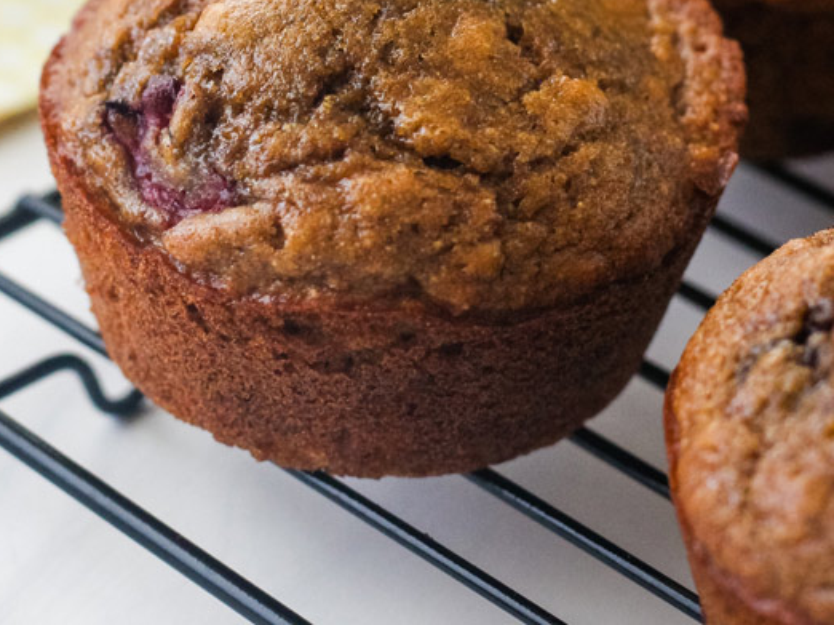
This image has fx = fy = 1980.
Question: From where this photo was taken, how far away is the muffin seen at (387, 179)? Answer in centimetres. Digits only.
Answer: 19.3

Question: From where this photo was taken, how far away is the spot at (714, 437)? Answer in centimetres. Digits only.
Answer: 17.7

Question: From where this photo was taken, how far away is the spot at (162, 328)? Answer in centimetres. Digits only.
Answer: 20.4

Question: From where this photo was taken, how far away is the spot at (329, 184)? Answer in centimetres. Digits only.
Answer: 19.4

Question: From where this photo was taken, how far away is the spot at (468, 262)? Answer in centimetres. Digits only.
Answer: 19.2

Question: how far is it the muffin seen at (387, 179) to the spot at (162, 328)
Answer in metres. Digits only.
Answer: 0.030

